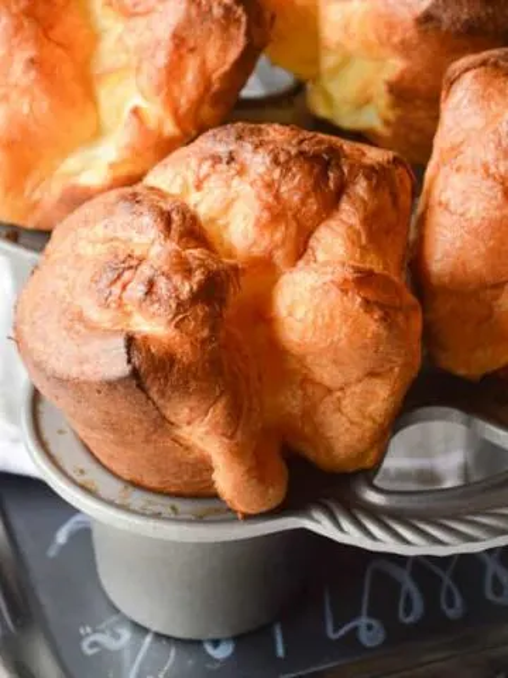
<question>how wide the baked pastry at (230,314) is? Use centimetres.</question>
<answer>The width across the baked pastry at (230,314) works out to 10.3 centimetres.</answer>
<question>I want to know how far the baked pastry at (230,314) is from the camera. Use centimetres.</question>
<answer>The baked pastry at (230,314) is at a depth of 42.4 centimetres.</answer>
